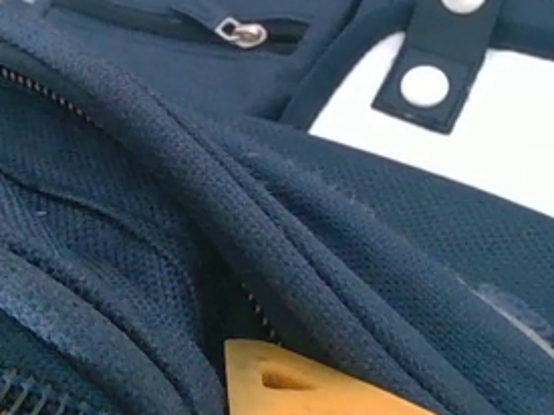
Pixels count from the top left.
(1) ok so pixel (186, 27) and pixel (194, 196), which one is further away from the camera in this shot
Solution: Pixel (186, 27).
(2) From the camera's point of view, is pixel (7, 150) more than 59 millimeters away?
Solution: Yep.
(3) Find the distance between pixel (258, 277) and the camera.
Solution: About 86 millimeters.
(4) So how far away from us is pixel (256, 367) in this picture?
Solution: About 87 millimeters.
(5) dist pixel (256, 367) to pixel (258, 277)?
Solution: About 9 millimeters.
